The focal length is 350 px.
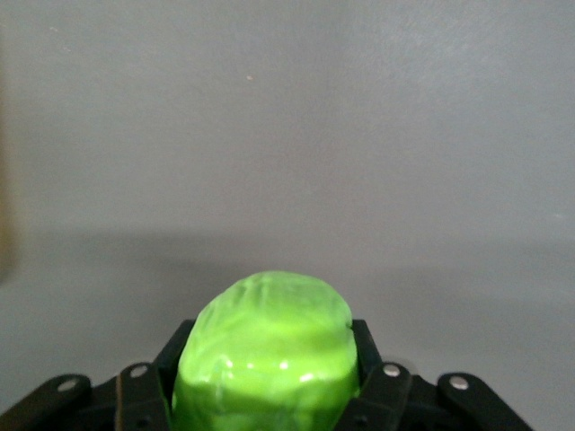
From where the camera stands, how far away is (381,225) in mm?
316

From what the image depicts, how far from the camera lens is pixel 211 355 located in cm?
12.1

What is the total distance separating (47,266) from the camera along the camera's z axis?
13.05 inches

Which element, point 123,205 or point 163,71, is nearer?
point 163,71

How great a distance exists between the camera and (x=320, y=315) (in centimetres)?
13.8

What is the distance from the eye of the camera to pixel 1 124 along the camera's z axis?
30.4 cm

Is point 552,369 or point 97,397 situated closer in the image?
point 97,397

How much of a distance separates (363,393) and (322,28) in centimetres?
27.4

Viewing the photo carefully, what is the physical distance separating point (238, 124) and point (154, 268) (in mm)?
157

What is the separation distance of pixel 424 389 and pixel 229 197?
0.776 feet

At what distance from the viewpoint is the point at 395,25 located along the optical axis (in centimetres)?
28.0

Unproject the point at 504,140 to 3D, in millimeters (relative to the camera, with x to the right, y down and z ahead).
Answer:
(185, -66, 297)

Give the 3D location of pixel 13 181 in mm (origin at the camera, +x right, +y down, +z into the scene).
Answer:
(-253, -32, 315)

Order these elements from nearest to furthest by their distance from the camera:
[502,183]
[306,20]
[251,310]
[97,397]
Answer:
[97,397] < [251,310] < [306,20] < [502,183]

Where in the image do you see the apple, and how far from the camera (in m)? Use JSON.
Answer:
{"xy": [268, 346], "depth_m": 0.123}

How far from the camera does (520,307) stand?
1.081 ft

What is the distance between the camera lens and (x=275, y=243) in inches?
12.65

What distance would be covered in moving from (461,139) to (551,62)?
92 millimetres
